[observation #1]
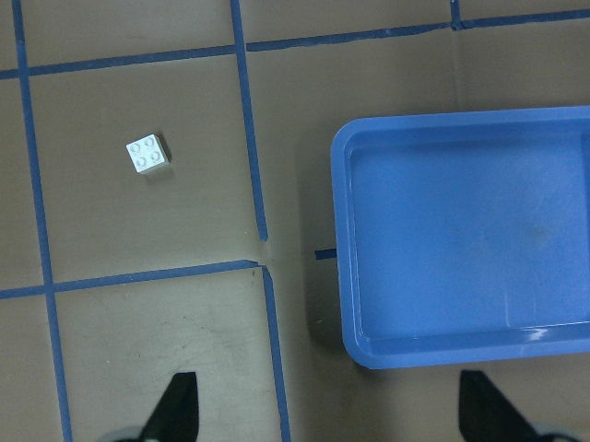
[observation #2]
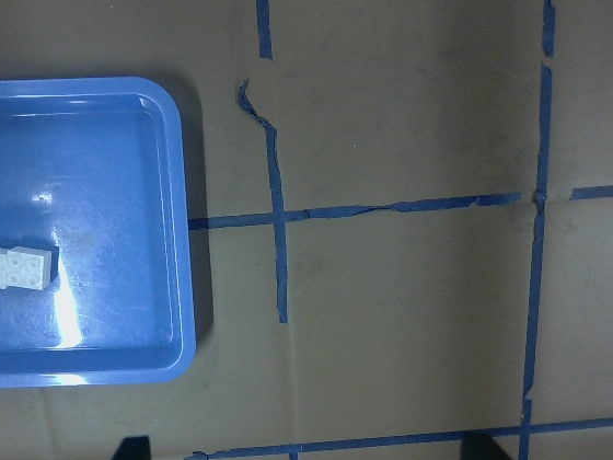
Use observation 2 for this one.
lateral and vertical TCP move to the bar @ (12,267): left: 234 millimetres, up: 26 millimetres
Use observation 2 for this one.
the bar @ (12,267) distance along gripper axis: 288 millimetres
